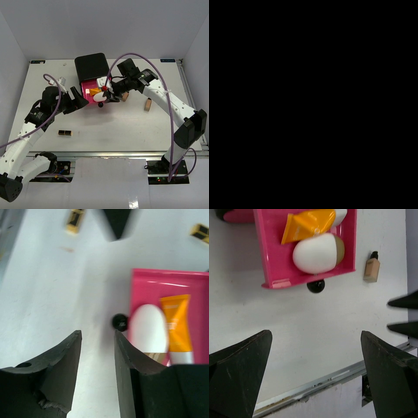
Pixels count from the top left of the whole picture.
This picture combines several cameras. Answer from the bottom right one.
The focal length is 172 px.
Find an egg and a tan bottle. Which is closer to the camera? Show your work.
Egg: pixel (314, 254), depth ≈ 25.8 cm
Tan bottle: pixel (372, 268), depth ≈ 51.8 cm
Depths: 25.8 < 51.8
Answer: egg
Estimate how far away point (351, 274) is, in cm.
50.0
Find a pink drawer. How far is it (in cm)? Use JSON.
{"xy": [307, 280], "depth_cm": 25.2}
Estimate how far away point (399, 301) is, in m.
0.195
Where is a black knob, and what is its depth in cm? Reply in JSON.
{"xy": [315, 286], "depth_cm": 27.7}
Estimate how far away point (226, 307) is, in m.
0.304
